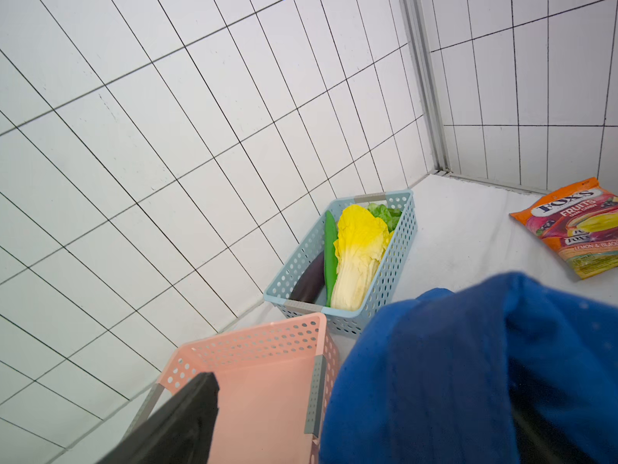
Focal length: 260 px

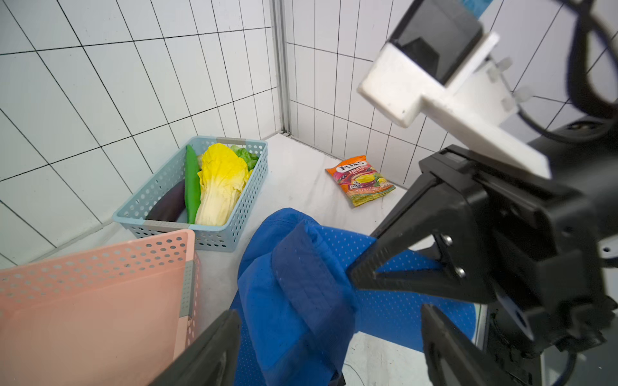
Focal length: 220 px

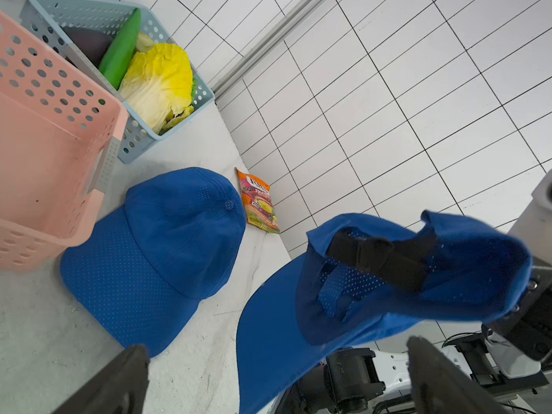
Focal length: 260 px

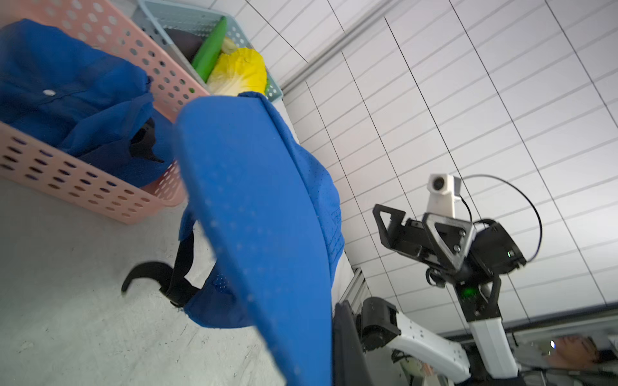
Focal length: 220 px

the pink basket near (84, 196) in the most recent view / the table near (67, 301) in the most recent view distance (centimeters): 9.2
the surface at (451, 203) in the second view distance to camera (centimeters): 10.3
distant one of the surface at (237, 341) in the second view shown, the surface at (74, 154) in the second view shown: surface at (74, 154) in the second view shown
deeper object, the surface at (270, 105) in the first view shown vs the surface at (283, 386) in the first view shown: surface at (270, 105) in the first view shown
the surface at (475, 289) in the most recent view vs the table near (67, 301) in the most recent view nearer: table near (67, 301) in the most recent view
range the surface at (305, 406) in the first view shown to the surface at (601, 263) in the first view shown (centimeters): 41.2
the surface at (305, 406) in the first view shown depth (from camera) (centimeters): 35.6
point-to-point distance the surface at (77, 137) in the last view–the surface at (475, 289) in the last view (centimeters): 55.7
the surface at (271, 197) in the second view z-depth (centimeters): 53.6
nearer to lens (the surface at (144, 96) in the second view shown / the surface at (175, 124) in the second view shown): surface at (144, 96) in the second view shown
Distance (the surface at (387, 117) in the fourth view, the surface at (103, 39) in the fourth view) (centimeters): 67.5
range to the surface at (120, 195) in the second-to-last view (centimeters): 37.1
